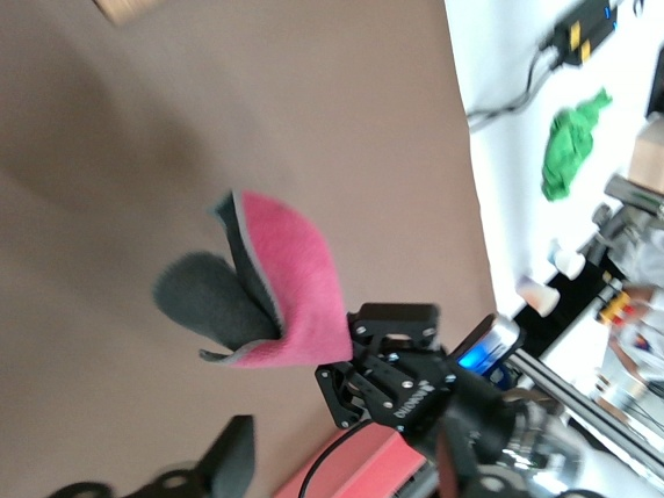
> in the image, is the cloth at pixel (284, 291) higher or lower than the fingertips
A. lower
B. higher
B
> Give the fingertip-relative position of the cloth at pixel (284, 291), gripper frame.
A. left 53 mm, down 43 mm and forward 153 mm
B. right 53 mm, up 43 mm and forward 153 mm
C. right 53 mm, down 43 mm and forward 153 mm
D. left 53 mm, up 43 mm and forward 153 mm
D
